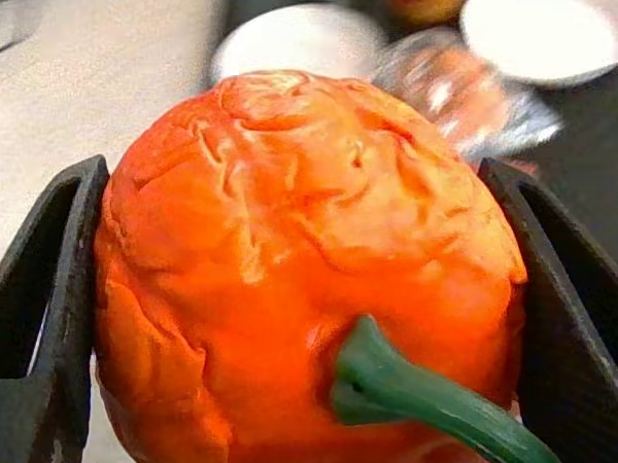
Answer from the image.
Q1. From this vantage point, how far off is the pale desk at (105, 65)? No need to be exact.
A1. 478 millimeters

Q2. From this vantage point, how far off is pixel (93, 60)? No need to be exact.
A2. 484 millimeters

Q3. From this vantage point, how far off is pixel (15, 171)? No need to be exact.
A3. 425 millimeters

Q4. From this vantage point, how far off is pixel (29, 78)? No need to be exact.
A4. 478 millimeters

